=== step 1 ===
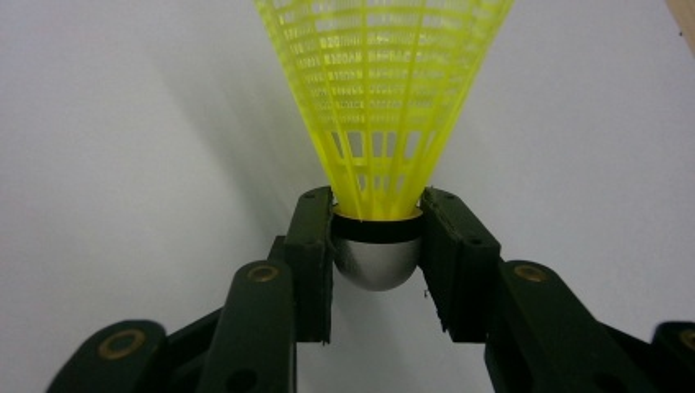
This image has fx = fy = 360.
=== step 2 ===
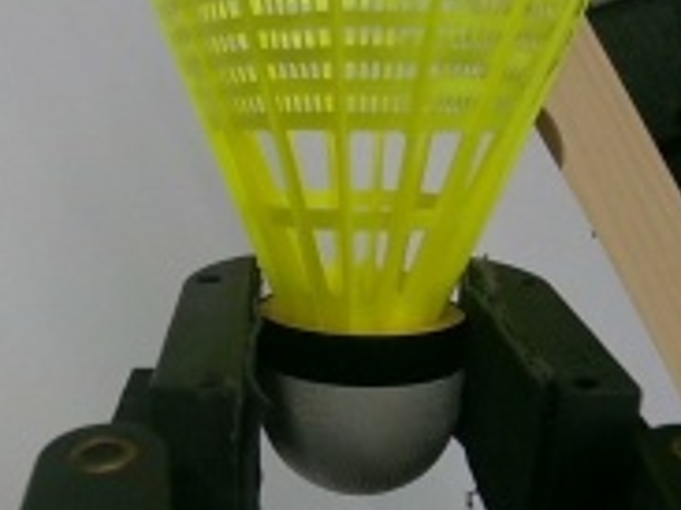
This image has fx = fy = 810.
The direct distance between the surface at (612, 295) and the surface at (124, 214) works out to 22 cm.
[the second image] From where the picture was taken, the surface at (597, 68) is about 43 cm away.
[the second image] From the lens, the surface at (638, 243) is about 41 cm away.
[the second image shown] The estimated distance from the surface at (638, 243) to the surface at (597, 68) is 10 cm.
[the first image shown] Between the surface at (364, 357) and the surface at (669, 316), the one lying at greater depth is the surface at (669, 316).
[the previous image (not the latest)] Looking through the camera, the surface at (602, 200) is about 18 cm away.
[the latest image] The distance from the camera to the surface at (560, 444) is 7 cm.
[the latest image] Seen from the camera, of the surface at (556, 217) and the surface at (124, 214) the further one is the surface at (556, 217).
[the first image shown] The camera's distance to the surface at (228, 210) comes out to 12 cm.
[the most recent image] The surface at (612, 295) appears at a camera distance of 37 cm.
